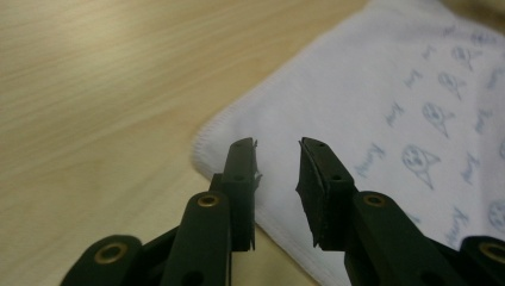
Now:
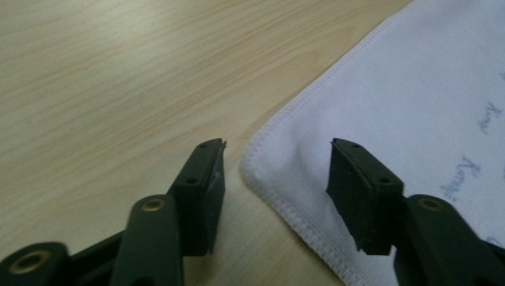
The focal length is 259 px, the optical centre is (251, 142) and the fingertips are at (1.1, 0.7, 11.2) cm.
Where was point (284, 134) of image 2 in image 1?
[228, 127]
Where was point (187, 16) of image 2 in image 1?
[148, 26]
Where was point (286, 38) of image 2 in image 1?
[235, 47]
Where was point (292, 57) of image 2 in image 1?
[239, 63]
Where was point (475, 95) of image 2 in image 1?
[386, 96]
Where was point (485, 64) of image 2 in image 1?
[395, 73]
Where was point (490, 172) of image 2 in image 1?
[392, 155]
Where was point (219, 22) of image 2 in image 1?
[177, 31]
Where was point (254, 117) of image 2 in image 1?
[204, 110]
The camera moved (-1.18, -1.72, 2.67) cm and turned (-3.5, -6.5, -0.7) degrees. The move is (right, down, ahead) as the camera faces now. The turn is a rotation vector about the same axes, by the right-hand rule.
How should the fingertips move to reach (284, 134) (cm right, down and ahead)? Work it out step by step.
Same point in image 1: (228, 127)
Lens distortion: small
With the camera's turn undone = (228, 127) rotated by (3.5, 6.5, 0.7) degrees = (258, 111)
Shift in x = 258 - 284 = -26 px
Pixels from centre = 258 - 251 = 7 px
Depth = (focal length * move right - pixels from centre * move ahead) / shift = (259 * (-1.18) - 7 * 2.67) / (-26) = (-305.62 - 18.69) / (-26) = -324.31 / (-26) = 12.5 cm
Right of the camera = (x - centre x) * depth / focal length = (284 - 251) * 12.5 / 259 = 1.6 cm
Down from the camera = (y - centre y) * depth / focal length = (134 - 142) * 12.5 / 259 = -0.4 cm
Offset = (right, down, depth) - fingertips = (1.6, -0.4, 12.5) - (1.1, 0.7, 11.2) = (0.5, -1.1, 1.3) cm
Would the fingertips close on that exact spot? no
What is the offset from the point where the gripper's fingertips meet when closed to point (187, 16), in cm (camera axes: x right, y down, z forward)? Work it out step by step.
Same point in image 1: (148, 26)
Lens distortion: small
With the camera's turn undone = (148, 26) rotated by (3.5, 6.5, 0.7) degrees = (180, 10)
Shift in x = 180 - 187 = -7 px, too small to triangulate
Depth: about 15.5 cm
Right of the camera = (x - centre x) * depth / focal length = (187 - 251) * 15.5 / 259 = -3.8 cm
Down from the camera = (y - centre y) * depth / focal length = (16 - 142) * 15.5 / 259 = -7.5 cm
Offset = (right, down, depth) - fingertips = (-3.8, -7.5, 15.5) - (1.1, 0.7, 11.2) = (-4.9, -8.2, 4.3) cm
Would the fingertips close on that exact spot? no
